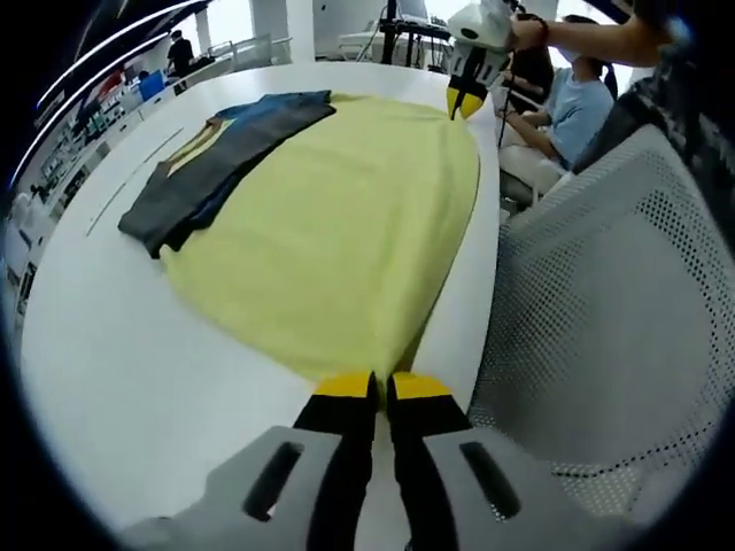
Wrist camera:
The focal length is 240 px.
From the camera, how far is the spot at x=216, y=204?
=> 18.2 cm
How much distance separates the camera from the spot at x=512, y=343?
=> 13.9 cm
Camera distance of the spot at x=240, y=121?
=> 27.1 cm
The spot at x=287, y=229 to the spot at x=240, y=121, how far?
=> 25.9 cm
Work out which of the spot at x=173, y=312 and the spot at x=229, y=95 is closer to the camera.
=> the spot at x=173, y=312
